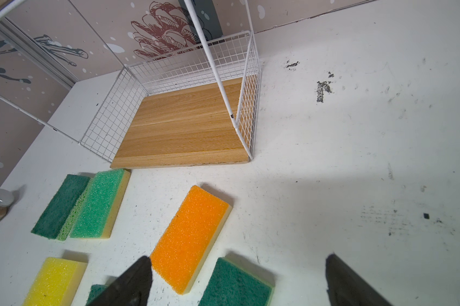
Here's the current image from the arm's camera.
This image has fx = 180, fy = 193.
If you covered the left half of this photo with your hand, would most of the shelved green sponge at (104, 195) still be visible? -> No.
To line the orange sponge at (178, 256) up vertically with the shelved green sponge at (104, 195) in the picture, must the orange sponge at (178, 256) slide to the right? -> No.
